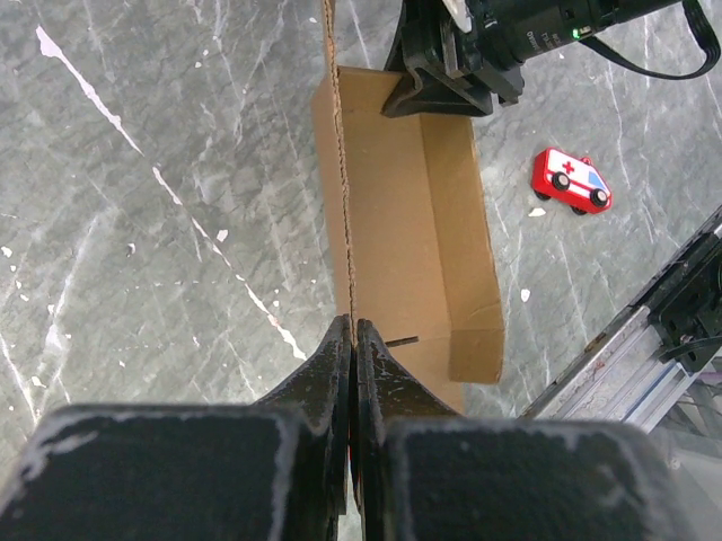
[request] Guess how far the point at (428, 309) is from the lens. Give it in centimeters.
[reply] The camera is 32.9 centimeters from the point at (428, 309).
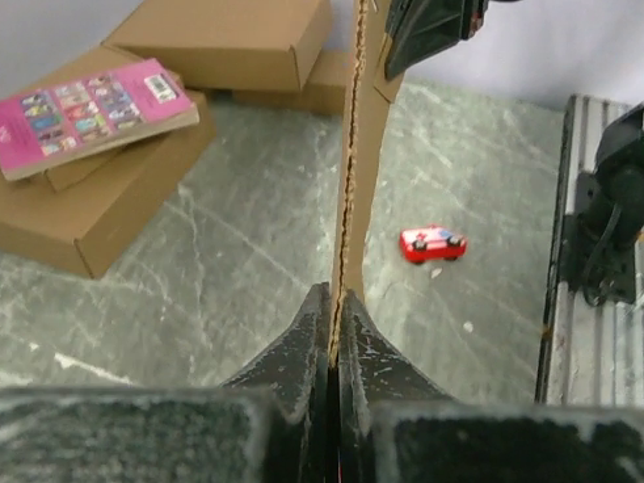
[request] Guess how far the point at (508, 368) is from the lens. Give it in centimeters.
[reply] The camera is 48.8 centimeters from the point at (508, 368).
